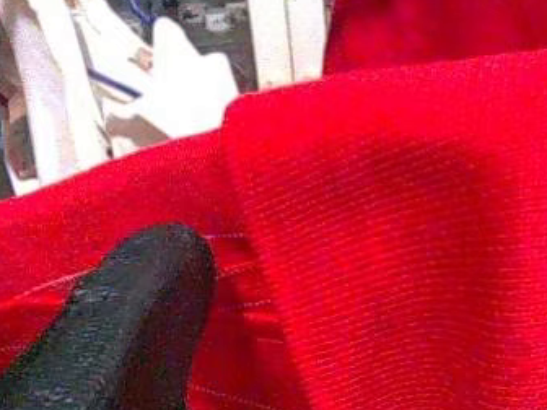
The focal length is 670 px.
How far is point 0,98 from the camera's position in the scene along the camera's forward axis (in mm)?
603

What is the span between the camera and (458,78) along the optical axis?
0.084 m

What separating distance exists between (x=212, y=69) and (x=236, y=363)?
335 mm

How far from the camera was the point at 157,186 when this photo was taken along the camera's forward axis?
102 millimetres

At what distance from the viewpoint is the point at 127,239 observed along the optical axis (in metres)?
0.104

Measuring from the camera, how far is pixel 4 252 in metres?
0.107

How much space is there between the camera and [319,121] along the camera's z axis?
88mm

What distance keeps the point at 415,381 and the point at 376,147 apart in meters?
0.033

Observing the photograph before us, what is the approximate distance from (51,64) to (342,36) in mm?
239

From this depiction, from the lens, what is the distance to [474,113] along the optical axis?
0.080 metres

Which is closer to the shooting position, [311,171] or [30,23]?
[311,171]

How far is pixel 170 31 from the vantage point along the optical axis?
0.427 m

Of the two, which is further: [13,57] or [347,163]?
[13,57]

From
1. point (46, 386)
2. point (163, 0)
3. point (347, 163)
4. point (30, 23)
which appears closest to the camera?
point (46, 386)

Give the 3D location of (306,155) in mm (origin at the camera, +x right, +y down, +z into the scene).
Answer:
(5, -7, 88)

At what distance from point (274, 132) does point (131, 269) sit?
0.092ft

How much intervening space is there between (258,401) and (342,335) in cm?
2.7

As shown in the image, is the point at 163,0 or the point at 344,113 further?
the point at 163,0

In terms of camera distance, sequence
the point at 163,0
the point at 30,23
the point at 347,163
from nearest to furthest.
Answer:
the point at 347,163
the point at 30,23
the point at 163,0

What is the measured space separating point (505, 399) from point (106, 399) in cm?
4.7

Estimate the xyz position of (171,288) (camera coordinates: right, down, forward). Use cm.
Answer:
(-1.4, 1.2, 9.4)

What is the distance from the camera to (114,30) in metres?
0.494

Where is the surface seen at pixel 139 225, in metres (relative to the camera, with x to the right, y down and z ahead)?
(-0.021, 0.003, 0.104)
